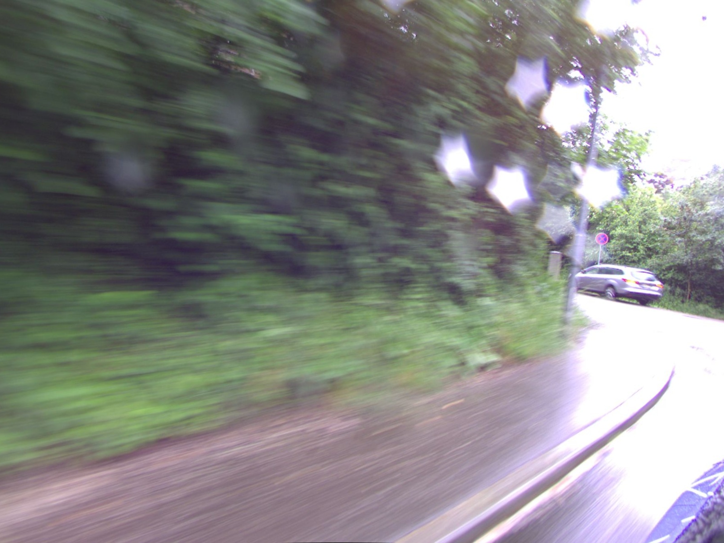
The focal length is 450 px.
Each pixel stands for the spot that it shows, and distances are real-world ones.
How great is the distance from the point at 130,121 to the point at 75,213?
99 cm

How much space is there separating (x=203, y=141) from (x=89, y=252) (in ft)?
4.18

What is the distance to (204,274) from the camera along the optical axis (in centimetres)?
395

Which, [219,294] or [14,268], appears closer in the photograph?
[14,268]

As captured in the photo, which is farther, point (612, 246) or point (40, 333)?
point (612, 246)

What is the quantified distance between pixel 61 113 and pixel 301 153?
1856mm

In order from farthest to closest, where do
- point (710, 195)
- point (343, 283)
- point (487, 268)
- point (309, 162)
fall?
point (710, 195), point (487, 268), point (343, 283), point (309, 162)

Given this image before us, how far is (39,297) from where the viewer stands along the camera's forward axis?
112 inches

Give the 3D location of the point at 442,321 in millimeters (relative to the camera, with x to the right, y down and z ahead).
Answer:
(990, 594, 5643)

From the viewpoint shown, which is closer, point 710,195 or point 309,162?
point 309,162

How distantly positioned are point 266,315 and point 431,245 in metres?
2.94

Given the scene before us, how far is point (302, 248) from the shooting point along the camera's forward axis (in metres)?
4.52

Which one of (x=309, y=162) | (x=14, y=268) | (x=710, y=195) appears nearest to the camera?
(x=14, y=268)

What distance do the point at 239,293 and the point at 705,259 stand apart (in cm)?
2476

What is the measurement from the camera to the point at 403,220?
5777 millimetres

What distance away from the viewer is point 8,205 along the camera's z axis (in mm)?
2942

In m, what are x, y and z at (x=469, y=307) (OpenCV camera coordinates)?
(1.48, 0.47, 6.32)

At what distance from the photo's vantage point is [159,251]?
361cm

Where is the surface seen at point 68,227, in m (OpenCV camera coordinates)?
(-2.35, -0.34, 3.47)

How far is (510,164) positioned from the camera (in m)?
6.61

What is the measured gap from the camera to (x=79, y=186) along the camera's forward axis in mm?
3435

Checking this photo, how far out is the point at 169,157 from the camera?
3.74 m

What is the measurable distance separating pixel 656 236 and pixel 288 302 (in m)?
25.3
